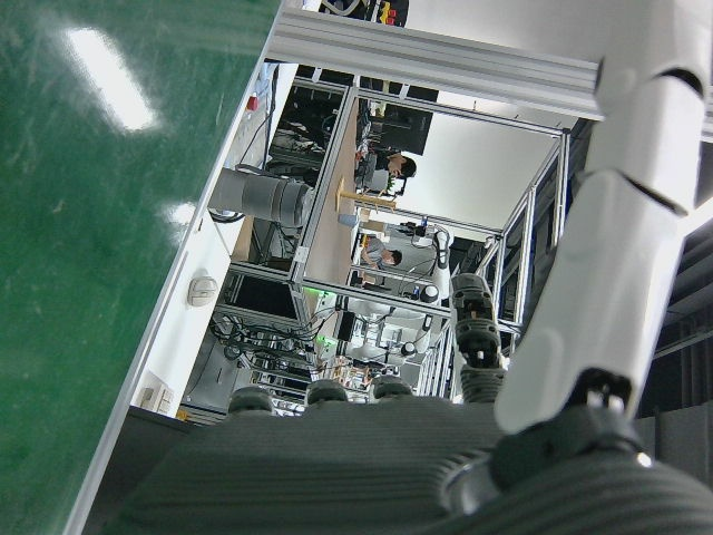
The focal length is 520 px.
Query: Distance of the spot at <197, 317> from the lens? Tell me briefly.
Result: Roughly 1149 mm from the viewpoint.
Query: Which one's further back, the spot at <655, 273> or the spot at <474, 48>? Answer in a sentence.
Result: The spot at <474, 48>, it's more distant.
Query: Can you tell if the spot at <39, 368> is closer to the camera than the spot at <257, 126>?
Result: Yes.
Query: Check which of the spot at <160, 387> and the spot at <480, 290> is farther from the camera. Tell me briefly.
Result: Farther: the spot at <160, 387>
